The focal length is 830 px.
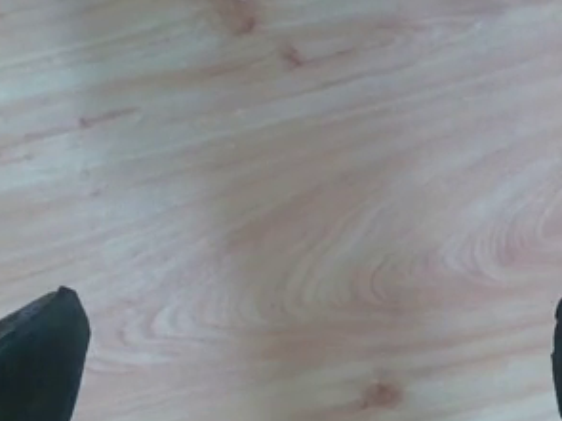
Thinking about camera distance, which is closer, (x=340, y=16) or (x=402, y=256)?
(x=340, y=16)

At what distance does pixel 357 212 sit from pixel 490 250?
0.06m

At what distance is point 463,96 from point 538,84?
0.03 metres

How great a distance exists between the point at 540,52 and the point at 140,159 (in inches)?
6.00

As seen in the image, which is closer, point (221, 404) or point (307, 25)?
point (307, 25)

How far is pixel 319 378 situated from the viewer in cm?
33.1

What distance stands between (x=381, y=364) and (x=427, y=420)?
0.03 meters

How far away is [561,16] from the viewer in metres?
0.30

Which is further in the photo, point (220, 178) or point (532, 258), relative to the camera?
point (532, 258)

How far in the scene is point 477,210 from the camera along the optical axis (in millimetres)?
318

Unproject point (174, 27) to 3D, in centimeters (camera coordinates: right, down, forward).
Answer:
(-3.6, -6.3, 28.8)

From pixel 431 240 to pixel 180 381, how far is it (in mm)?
113

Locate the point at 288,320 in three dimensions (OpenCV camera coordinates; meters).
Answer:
(0.003, 0.043, 0.323)

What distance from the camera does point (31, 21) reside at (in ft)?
0.93

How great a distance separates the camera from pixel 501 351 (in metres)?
0.34

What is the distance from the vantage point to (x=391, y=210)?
314mm

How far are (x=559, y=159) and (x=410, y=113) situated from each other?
0.06 metres

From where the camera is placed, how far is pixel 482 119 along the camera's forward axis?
308 mm

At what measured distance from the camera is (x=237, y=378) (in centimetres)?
32.8

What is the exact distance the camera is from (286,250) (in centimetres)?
31.5

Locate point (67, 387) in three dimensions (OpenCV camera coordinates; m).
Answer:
(-0.037, 0.031, 0.144)
